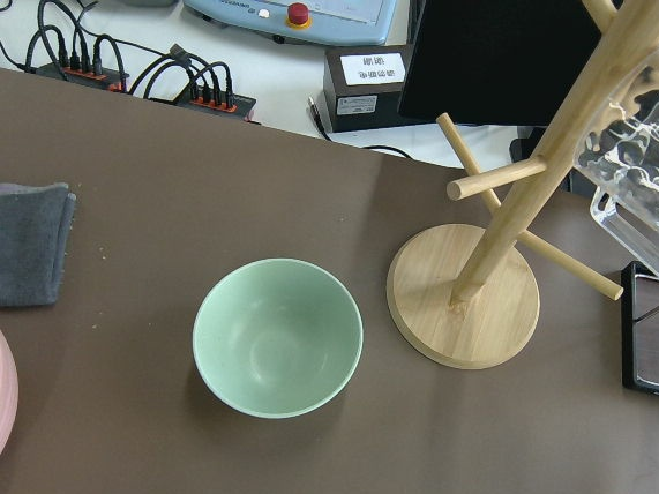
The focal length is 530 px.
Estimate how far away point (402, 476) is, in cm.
44.8
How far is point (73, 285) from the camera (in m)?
0.48
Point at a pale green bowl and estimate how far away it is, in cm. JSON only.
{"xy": [278, 335], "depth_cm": 47.2}
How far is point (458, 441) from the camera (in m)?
0.47
